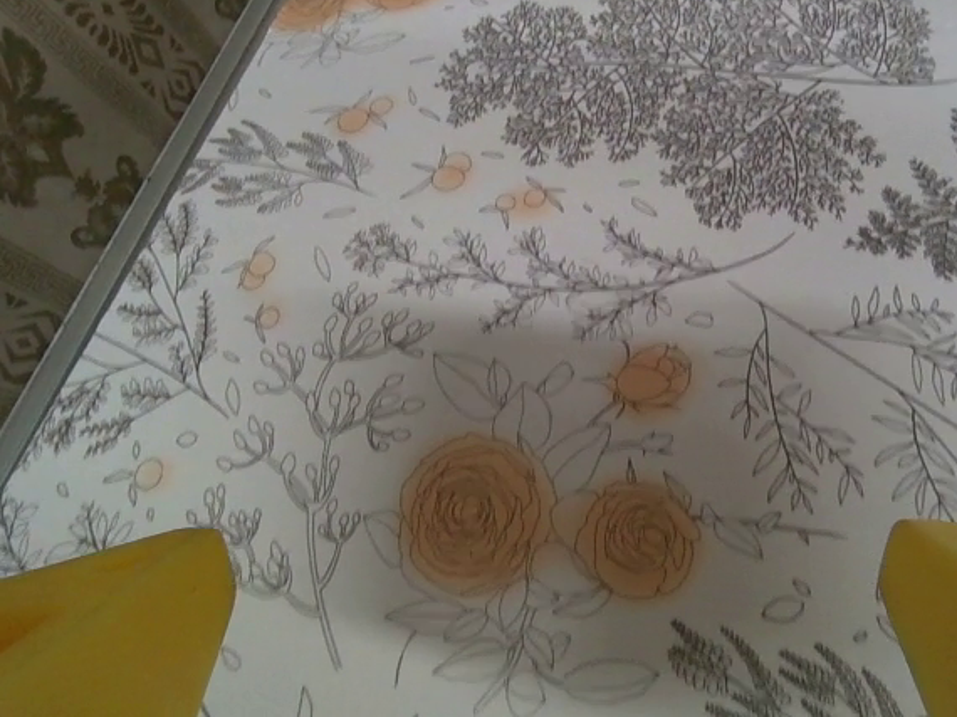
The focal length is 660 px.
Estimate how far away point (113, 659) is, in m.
0.07
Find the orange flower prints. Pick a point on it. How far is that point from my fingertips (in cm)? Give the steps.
Where the fingertips would meet: at (555, 554), depth ≈ 9.4 cm
Orange flower prints: at (475, 512), depth ≈ 16.3 cm
Ahead = object depth - fingertip depth = 16.3 - 9.4 = 6.9 cm
Right of the fingertips ≈ -1.9 cm
Down from the fingertips ≈ 1.5 cm
Straight-line distance = sqrt(ahead^2 + right^2 + down^2) = sqrt(6.9^2 + (-1.9)^2 + 1.5^2) = 7.3 cm
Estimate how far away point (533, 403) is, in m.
0.17
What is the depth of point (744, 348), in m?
0.17
